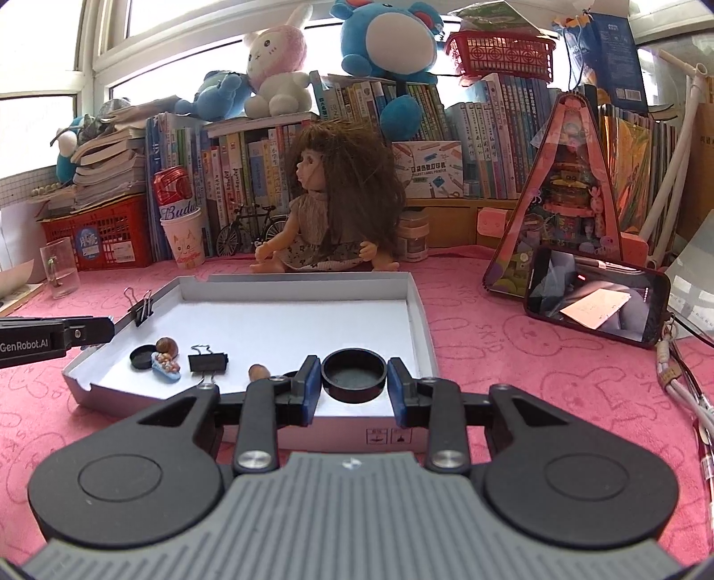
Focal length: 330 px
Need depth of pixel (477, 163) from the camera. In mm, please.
roughly 512 mm
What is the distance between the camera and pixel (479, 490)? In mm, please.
roughly 49 mm
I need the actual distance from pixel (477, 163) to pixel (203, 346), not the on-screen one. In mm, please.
roughly 493 mm
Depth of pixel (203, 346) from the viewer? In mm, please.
roughly 301 mm
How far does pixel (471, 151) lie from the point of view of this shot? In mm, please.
roughly 508 mm
